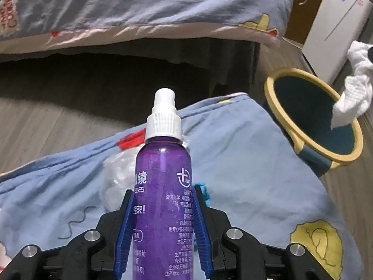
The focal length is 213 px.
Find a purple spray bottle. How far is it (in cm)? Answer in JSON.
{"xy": [163, 225], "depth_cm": 9.4}
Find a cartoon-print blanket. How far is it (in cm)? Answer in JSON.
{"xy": [261, 190], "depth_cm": 26.7}
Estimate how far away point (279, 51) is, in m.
1.03
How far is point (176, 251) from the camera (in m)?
0.09
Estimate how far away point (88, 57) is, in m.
0.79
